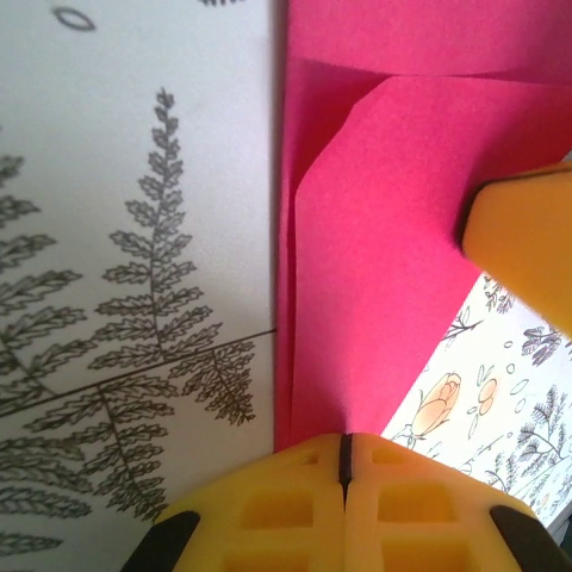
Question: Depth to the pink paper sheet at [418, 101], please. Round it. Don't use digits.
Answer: seven centimetres

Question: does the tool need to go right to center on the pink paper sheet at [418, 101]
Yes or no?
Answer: yes

